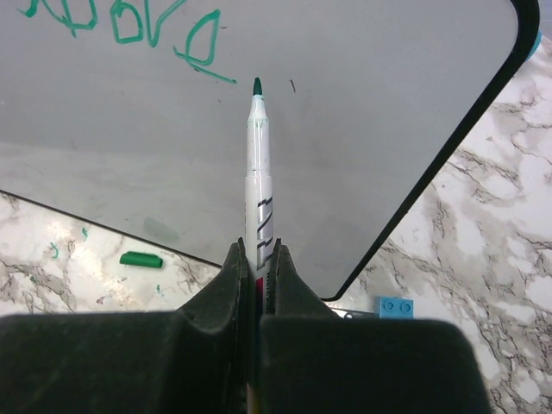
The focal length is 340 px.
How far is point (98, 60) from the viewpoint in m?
0.180

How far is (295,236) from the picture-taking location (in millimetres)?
265

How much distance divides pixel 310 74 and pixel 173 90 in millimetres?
78

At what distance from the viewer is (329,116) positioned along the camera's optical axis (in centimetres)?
16.6

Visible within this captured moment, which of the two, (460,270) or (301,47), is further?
(460,270)

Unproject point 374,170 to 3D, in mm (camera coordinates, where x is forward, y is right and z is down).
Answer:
(185, 53, -21)

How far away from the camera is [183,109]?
7.54 inches

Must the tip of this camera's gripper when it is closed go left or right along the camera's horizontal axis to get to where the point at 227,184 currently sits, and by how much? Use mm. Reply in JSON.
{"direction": "left", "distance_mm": 30}

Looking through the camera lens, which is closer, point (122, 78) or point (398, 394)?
point (398, 394)

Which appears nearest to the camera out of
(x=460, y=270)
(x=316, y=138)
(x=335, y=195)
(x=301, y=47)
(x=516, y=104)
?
(x=301, y=47)

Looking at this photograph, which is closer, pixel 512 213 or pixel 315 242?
pixel 315 242

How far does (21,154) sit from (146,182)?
0.404 feet

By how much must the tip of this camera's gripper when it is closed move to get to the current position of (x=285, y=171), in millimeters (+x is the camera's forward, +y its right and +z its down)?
(59, 11, -43)

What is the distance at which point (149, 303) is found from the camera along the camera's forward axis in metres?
0.347

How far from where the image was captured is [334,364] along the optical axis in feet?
0.104

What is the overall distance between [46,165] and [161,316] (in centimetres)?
32.4

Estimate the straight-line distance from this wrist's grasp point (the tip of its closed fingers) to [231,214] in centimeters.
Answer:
12.4

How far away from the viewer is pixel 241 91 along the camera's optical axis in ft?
0.559

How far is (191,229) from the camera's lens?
31.0 centimetres

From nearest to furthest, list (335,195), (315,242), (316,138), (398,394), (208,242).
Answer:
(398,394) → (316,138) → (335,195) → (315,242) → (208,242)

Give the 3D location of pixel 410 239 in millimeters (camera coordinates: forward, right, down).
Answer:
(363, 142, 33)

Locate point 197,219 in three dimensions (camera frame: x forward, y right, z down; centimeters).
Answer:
(29.1, -6.9, 0.9)

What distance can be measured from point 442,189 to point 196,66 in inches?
12.29

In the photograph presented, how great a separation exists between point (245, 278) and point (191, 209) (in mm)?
191

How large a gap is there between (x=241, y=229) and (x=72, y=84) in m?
0.154

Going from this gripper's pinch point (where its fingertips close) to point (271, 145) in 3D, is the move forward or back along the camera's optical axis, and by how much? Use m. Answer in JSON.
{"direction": "forward", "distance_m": 0.044}

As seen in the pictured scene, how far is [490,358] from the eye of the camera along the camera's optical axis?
0.333 m
